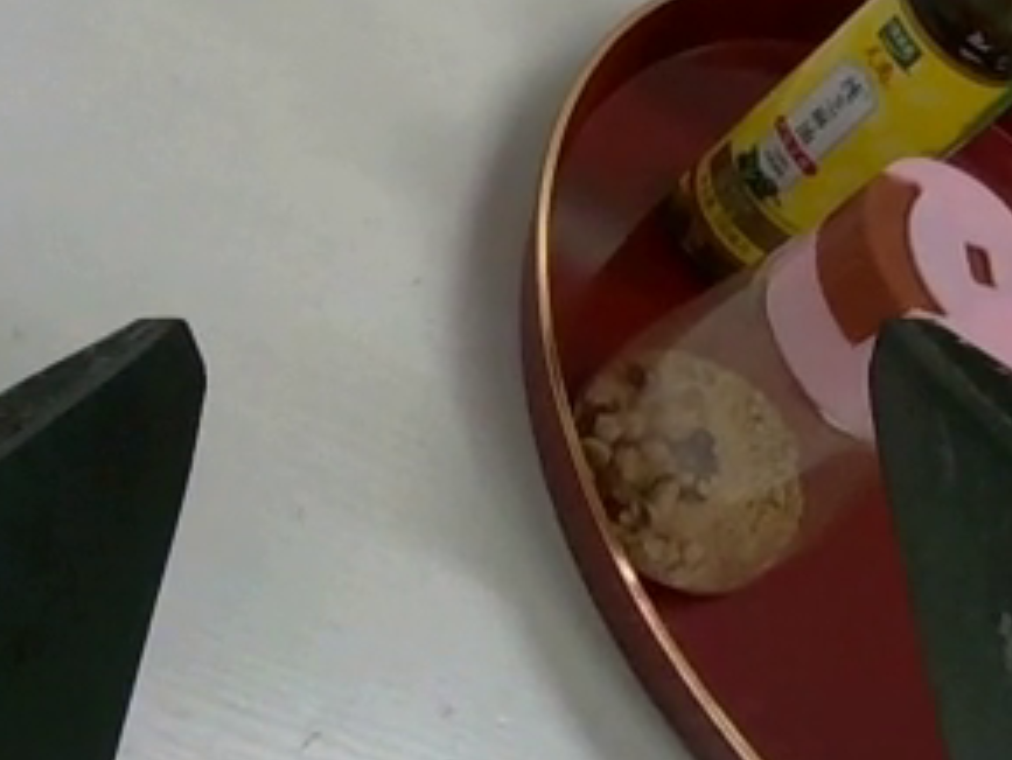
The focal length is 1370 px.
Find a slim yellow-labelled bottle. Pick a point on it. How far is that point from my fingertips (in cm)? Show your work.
Where the fingertips would meet: pixel (530, 350), depth ~ 14.9 cm
Slim yellow-labelled bottle: pixel (929, 57), depth ~ 30.9 cm
Forward = object depth - fingertip depth = 30.9 - 14.9 = 16.0 cm
Right of the fingertips ~ 8.5 cm
Down from the fingertips ~ -4.8 cm
Total distance = sqrt(forward**2 + right**2 + down**2) = sqrt(16.0**2 + 8.5**2 + (-4.8)**2) = 18.7 cm
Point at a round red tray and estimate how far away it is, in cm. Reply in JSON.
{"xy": [789, 684], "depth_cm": 31.9}
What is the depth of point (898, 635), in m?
0.341
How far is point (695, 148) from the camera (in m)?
0.406
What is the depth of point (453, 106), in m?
0.373
